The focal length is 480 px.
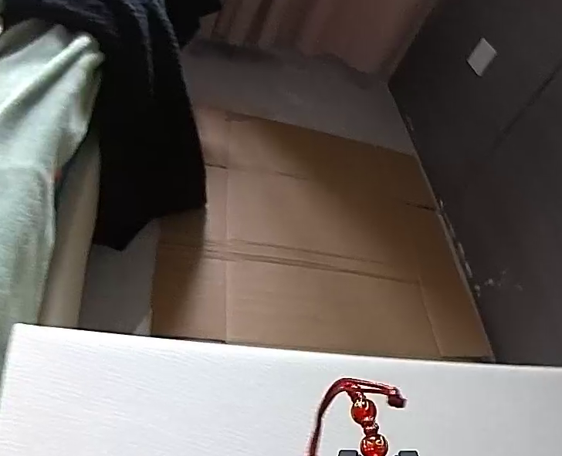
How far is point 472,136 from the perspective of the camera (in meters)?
1.142

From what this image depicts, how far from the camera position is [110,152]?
2.058 feet

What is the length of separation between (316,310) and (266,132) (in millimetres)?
545

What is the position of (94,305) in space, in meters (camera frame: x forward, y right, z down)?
(0.743, -0.313, 0.111)

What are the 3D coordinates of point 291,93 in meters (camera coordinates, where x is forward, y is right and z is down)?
(1.400, 0.019, -0.407)

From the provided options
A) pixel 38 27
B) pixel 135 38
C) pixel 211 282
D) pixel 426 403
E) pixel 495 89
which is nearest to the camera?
pixel 426 403

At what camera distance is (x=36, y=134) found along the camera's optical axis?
1.111 ft

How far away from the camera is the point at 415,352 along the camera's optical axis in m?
0.854

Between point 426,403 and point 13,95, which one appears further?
point 13,95

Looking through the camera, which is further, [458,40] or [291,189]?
[458,40]

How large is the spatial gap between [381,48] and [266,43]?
37.1 cm

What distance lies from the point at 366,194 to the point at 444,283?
0.962 feet

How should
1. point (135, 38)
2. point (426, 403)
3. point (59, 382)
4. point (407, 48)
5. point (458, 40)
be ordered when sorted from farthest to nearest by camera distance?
point (407, 48) > point (458, 40) > point (135, 38) > point (426, 403) > point (59, 382)

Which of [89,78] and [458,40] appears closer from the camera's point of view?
[89,78]

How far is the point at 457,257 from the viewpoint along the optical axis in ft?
3.605

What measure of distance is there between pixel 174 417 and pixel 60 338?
0.072m

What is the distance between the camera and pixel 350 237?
1.026m

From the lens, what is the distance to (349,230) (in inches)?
41.11

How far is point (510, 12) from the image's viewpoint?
1067 mm

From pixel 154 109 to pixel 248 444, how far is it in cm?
52.9

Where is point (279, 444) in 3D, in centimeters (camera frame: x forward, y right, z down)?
(21.5, -0.3, 10.5)

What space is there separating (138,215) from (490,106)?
2.804 ft

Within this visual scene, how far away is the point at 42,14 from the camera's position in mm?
421
